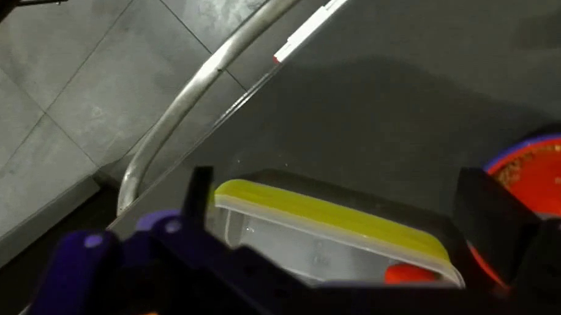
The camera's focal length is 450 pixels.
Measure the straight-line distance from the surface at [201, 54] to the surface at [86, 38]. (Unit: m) 0.39m
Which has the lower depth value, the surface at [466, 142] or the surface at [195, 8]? the surface at [466, 142]
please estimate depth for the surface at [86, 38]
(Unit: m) 1.38m
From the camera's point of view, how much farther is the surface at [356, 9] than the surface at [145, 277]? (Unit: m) 0.26m
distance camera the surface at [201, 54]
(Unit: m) 1.31m
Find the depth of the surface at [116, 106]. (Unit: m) 1.43m
